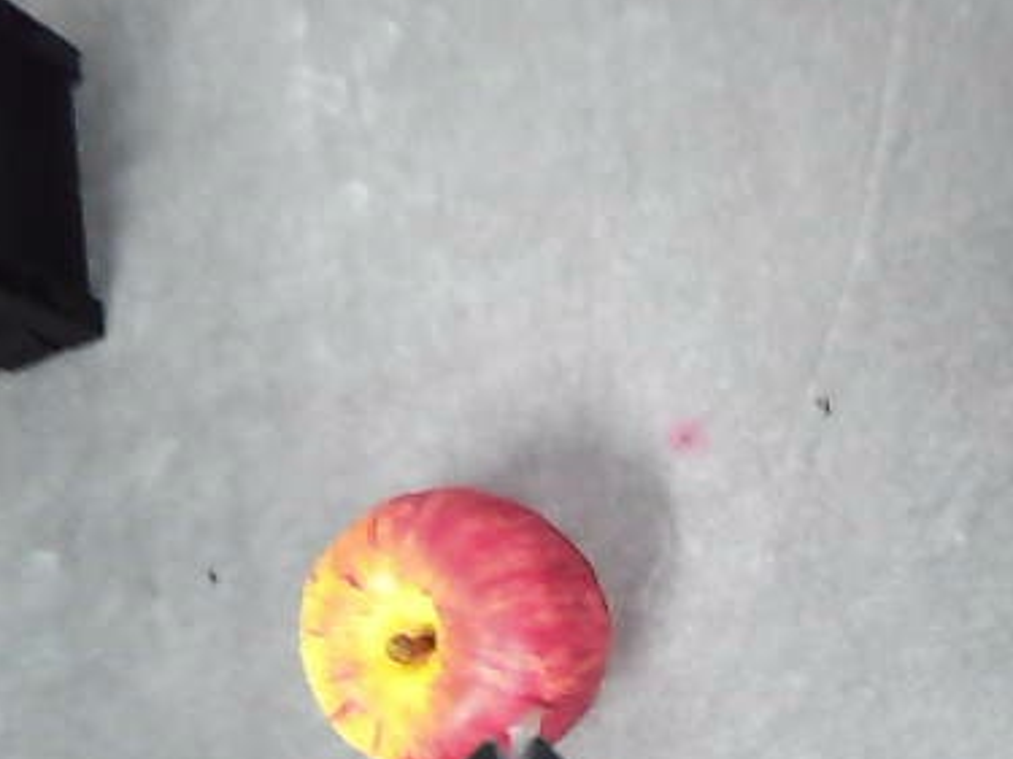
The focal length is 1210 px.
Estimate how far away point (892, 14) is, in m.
0.327
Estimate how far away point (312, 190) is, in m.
0.401
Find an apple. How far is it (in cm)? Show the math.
Position in the image: (452, 614)
Endpoints: (310, 676), (595, 576)
Span in pixels = sqrt((595 - 310)**2 + (676 - 576)**2) = 302 px
Real span ~ 7.4 cm
Distance = focal length * real span / span in pixels = 1210 * 7.4 / 302 = 29.6 cm
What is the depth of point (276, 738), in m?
0.371
